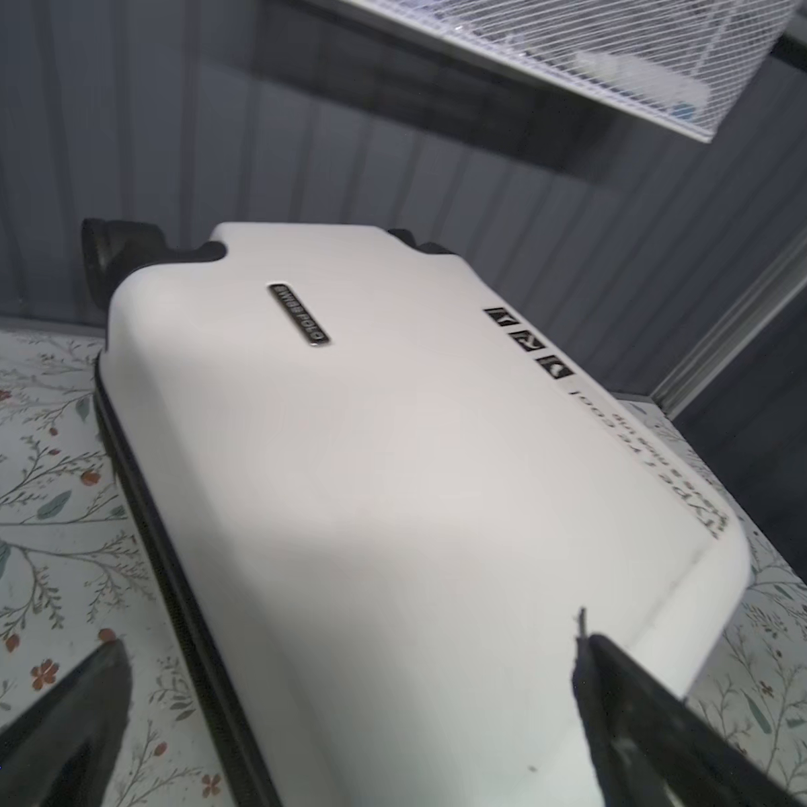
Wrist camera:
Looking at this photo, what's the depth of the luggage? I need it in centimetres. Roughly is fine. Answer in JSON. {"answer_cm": 20}
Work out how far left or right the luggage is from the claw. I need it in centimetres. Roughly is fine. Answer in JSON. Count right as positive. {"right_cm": 2}
